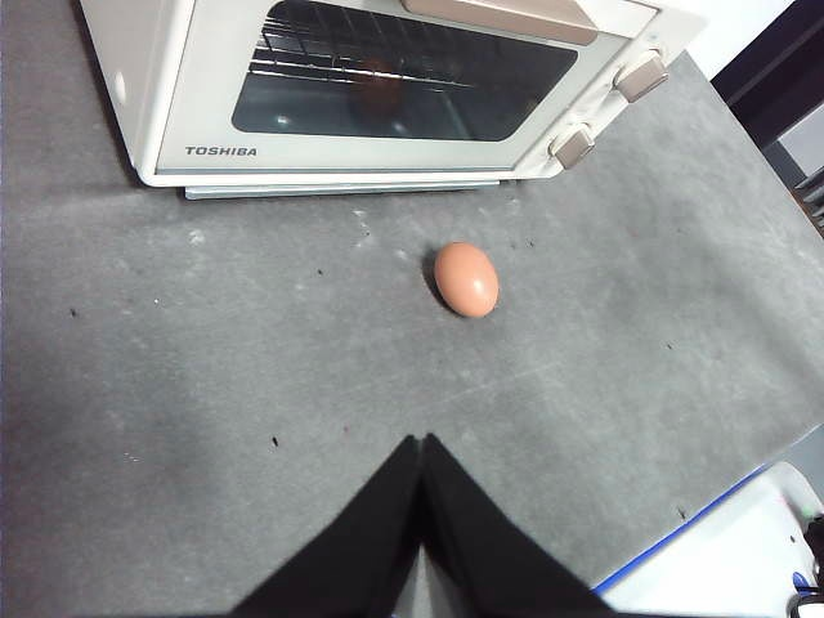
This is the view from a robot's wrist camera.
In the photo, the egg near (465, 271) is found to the right of the gripper.
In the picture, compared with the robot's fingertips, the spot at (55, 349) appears higher.
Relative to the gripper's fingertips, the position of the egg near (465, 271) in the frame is higher.
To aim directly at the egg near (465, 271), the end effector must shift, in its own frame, down.
